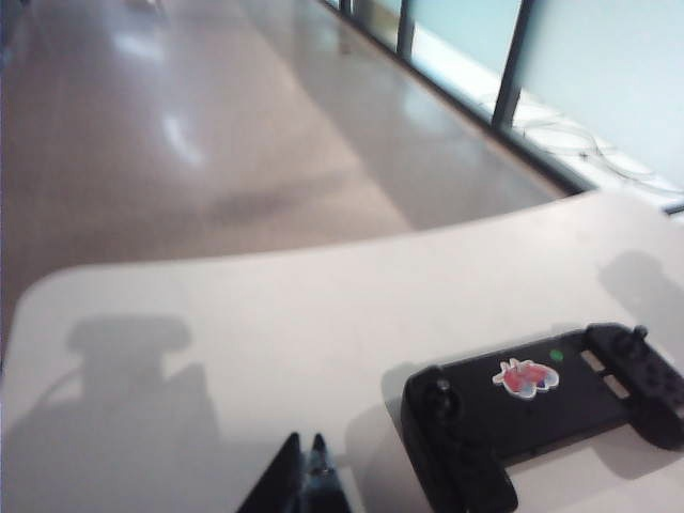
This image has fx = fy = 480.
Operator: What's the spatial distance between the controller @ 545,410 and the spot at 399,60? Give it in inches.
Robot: ~118.5in
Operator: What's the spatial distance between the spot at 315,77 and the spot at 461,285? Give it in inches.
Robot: ~99.7in
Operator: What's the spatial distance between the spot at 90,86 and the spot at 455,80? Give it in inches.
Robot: ~74.9in
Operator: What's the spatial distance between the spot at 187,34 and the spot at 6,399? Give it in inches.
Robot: ~130.0in
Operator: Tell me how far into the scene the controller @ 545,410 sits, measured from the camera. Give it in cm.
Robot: ~34.7cm
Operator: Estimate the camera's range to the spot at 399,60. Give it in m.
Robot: ~3.037m
